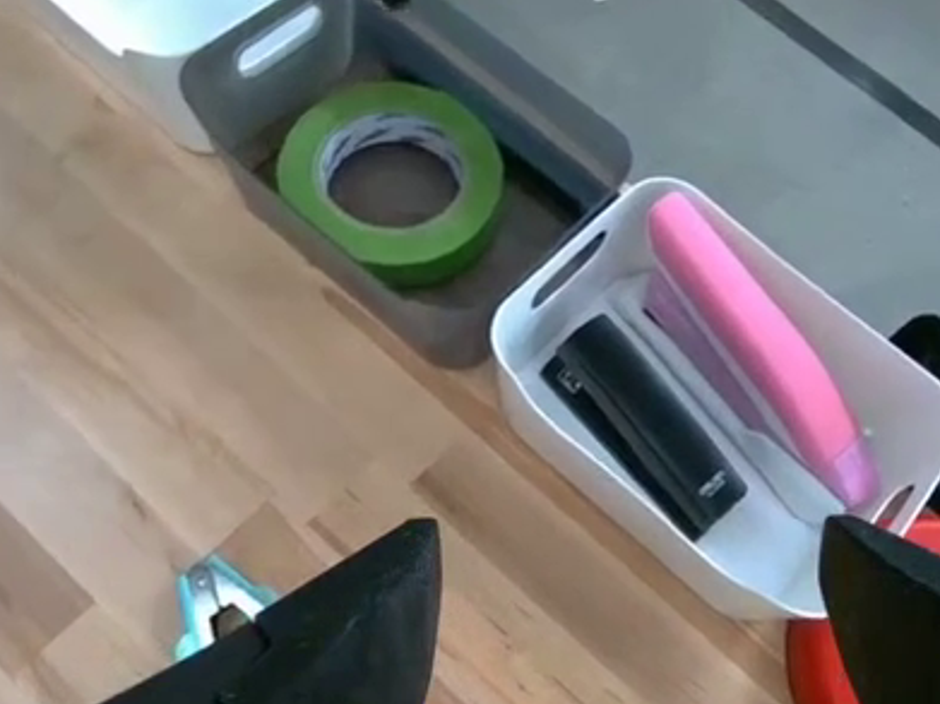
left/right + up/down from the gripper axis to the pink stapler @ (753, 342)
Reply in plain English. The alignment correction needed for the pink stapler @ (753, 342) in the gripper's frame is 76 mm right and 41 mm down.
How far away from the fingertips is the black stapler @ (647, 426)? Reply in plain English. Straight-line range from the fingertips to the black stapler @ (647, 426): 271 mm.
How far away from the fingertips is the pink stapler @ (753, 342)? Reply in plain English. Straight-line range from the fingertips to the pink stapler @ (753, 342): 273 mm.
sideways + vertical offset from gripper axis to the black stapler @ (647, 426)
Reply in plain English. To center the black stapler @ (647, 426) on the tool axis, the gripper moves 27 mm right and 82 mm down.
